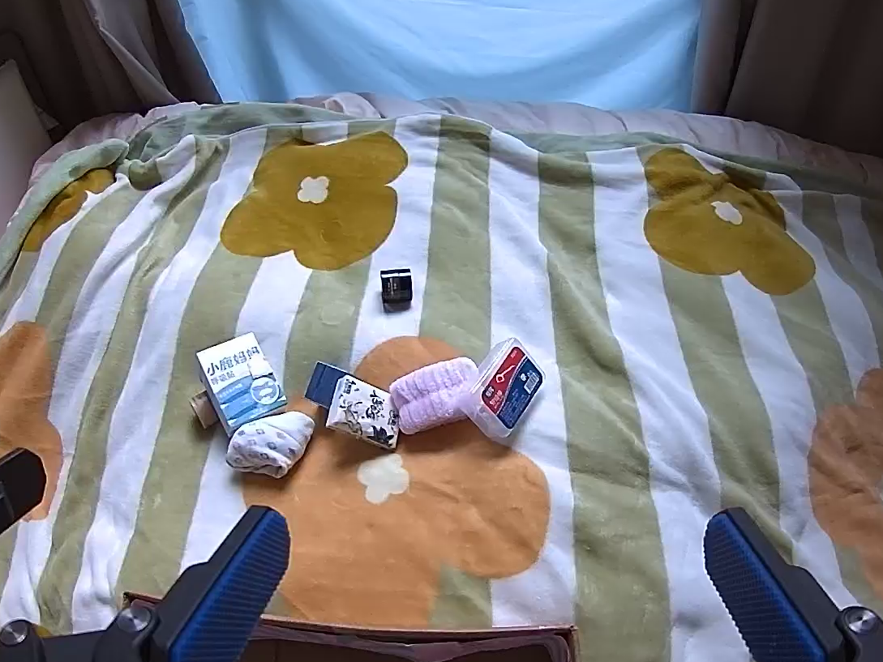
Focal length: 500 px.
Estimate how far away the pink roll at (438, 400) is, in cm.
42.6
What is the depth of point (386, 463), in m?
0.41
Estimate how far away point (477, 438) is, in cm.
42.4
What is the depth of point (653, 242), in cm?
55.3
